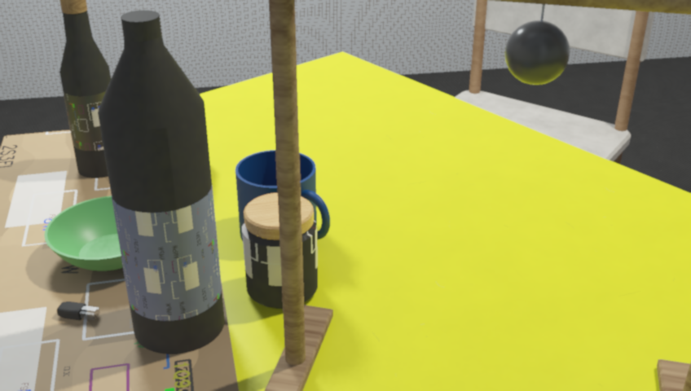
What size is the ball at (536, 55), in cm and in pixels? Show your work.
Actual size ≈ 4.1 cm
Opposite edges: (536, 20), (536, 84)
Apparent size = 84 - 20 = 64 px
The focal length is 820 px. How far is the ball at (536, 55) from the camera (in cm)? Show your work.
Distance = focal length * actual size / apparent size = 820 * 4.1 / 64 = 52.5 cm
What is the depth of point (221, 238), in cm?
93.7
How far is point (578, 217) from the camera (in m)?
0.98
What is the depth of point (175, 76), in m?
0.66
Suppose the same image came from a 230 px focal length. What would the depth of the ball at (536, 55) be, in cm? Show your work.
Distance = focal length * actual size / apparent size = 230 * 4.1 / 64 = 14.7 cm
